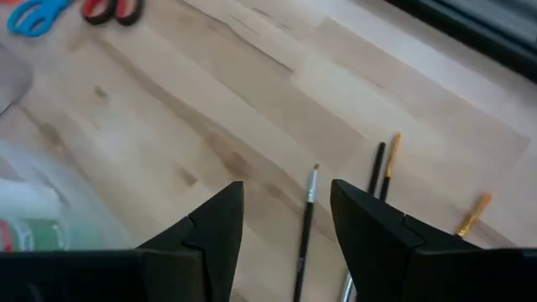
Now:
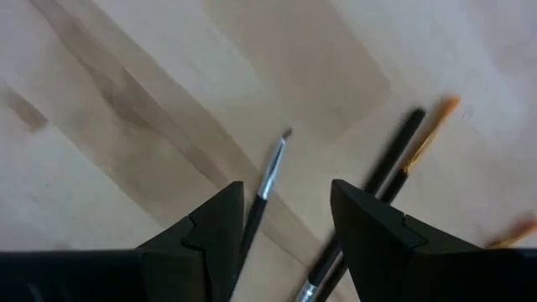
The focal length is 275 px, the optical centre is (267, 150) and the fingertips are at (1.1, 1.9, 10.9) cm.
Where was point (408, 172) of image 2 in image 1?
[389, 175]
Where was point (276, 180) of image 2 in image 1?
[315, 193]
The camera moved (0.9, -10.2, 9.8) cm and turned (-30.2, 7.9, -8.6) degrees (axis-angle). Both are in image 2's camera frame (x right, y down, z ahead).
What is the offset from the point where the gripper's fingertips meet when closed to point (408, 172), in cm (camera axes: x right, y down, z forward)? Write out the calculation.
Same point in image 1: (389, 175)
Lens distortion: small
With the camera's turn undone = (389, 175) rotated by (30.2, -7.9, 8.6) degrees = (359, 42)
Parallax in y = 42 - 172 = -130 px
Pixels from centre = 42 - 150 = -108 px
Depth = (focal length × move down - pixels from centre × move ahead) / parallax = (275 × (-10.2) - (-108) × 9.8) / (-130) = (-2805 - (-1058.4)) / (-130) = -1746.6 / (-130) = 13.4 cm
Right of the camera = (x - centre x) × depth / focal length = (408 - 267) × 13.4 / 275 = 6.9 cm
Down from the camera = (y - centre y) × depth / focal length = (172 - 150) × 13.4 / 275 = 1.1 cm
Offset = (right, down, depth) - fingertips = (6.9, 1.1, 13.4) - (1.1, 1.9, 10.9) = (5.8, -0.8, 2.5) cm
Between the fingers? no
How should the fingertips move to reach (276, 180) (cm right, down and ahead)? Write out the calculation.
Same point in image 1: (315, 193)
Lens distortion: small
With the camera's turn undone = (315, 193) rotated by (30.2, -7.9, 8.6) degrees = (282, 48)
Parallax in y = 48 - 180 = -132 px
Pixels from centre = 48 - 150 = -102 px
Depth = (focal length × move down - pixels from centre × move ahead) / parallax = (275 × (-10.2) - (-102) × 9.8) / (-132) = (-2805 - (-999.6)) / (-132) = -1805.4 / (-132) = 13.7 cm
Right of the camera = (x - centre x) × depth / focal length = (276 - 267) × 13.7 / 275 = 0.4 cm
Down from the camera = (y - centre y) × depth / focal length = (180 - 150) × 13.7 / 275 = 1.5 cm
Offset = (right, down, depth) - fingertips = (0.4, 1.5, 13.7) - (1.1, 1.9, 10.9) = (-0.7, -0.4, 2.8) cm
Between the fingers? no
